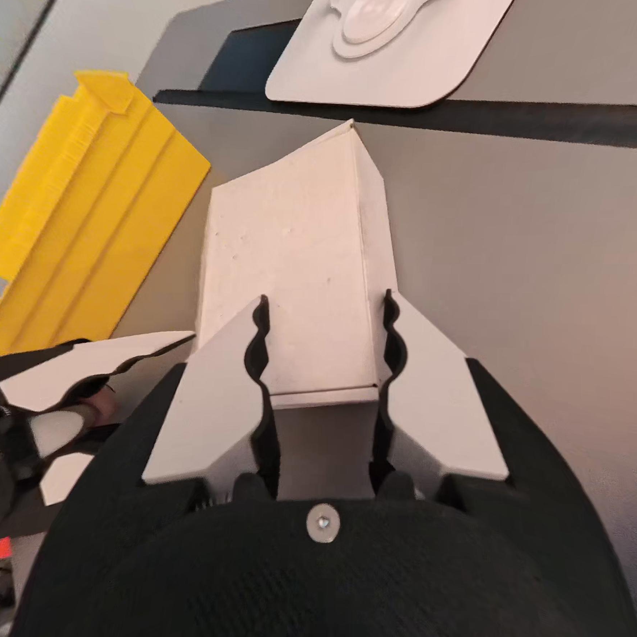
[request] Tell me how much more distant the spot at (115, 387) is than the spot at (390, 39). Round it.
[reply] Approx. 9 centimeters
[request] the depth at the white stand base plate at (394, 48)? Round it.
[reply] Approx. 24 centimeters
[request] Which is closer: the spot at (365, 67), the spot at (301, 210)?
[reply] The spot at (301, 210)
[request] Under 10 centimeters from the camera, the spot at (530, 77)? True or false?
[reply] False
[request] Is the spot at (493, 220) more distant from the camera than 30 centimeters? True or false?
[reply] False
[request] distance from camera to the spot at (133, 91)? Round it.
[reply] Approx. 26 centimeters
